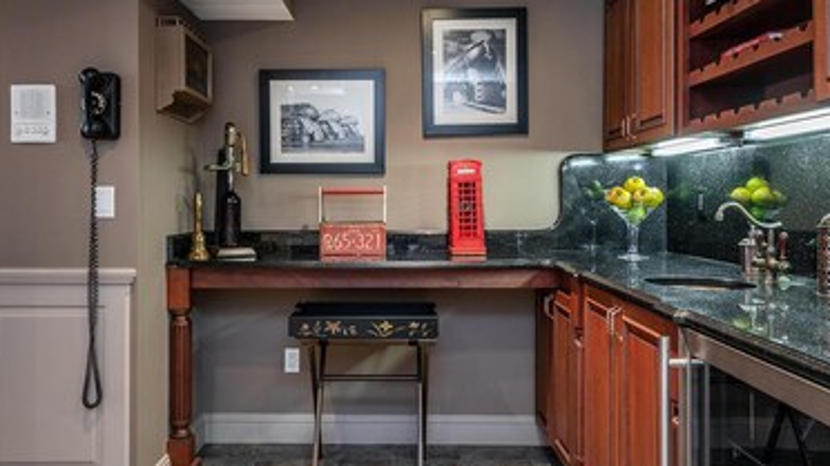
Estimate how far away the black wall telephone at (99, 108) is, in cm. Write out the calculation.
Edge pixels: (97, 68), (97, 141)
Actual span across the view ≈ 27.1 cm
Apparent span = 141 − 68 = 73 px
Focal length ≈ 650 px
Depth = focal length × actual span / apparent span = 650 × 27.1 / 73 = 241.3 cm
